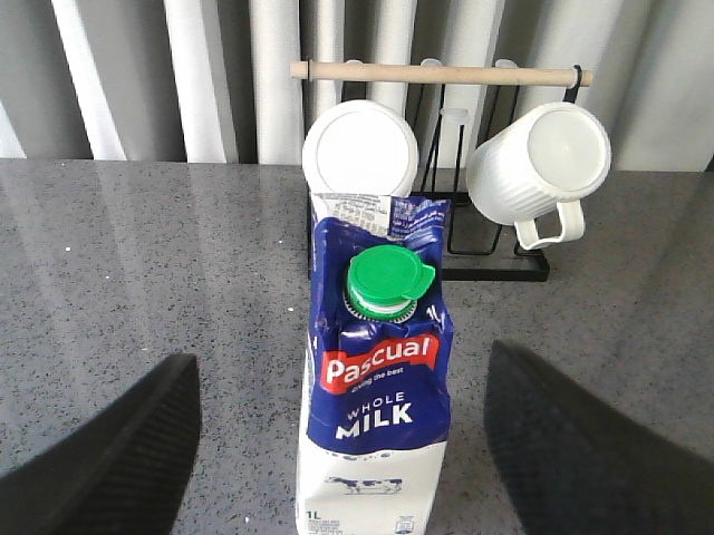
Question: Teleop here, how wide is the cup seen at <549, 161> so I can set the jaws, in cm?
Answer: 11.2 cm

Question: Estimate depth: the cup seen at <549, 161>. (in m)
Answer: 0.404 m

